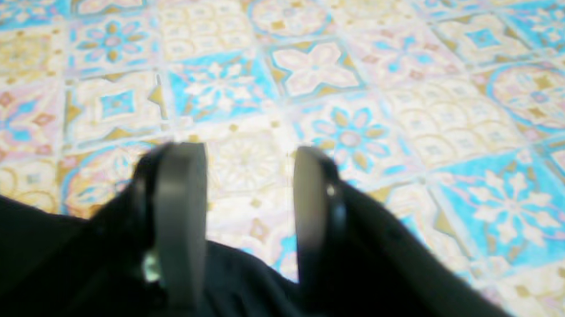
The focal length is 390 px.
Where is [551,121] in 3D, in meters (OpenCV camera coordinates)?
(0.219, -0.029, 0.349)

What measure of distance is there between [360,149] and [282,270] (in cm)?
11.9

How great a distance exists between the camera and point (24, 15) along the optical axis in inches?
14.84

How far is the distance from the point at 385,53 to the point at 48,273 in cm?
36.7

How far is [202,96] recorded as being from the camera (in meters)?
0.33

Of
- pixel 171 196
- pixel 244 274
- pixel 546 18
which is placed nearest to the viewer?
pixel 171 196

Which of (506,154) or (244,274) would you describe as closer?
(244,274)

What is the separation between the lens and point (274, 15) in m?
0.41

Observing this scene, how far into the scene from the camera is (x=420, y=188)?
0.29 meters

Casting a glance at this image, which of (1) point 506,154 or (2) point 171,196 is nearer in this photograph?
(2) point 171,196

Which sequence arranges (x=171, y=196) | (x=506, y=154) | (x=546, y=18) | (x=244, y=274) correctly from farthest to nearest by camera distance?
1. (x=546, y=18)
2. (x=506, y=154)
3. (x=244, y=274)
4. (x=171, y=196)

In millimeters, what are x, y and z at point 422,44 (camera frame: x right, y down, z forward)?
(131, -107, 400)

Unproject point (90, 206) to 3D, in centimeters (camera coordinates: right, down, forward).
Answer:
(-13.1, 3.3, 25.2)

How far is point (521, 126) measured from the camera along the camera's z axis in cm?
34.2

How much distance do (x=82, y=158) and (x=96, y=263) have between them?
23.7 cm

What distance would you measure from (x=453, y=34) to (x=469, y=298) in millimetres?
402

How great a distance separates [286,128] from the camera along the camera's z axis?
31.4 cm

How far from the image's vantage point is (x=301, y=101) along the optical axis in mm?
335

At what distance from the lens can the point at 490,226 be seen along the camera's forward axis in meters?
0.28

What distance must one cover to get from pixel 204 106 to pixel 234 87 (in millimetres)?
34

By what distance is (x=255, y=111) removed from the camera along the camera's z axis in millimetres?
323

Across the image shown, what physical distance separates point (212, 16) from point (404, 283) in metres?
0.38

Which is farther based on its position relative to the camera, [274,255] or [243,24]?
[243,24]
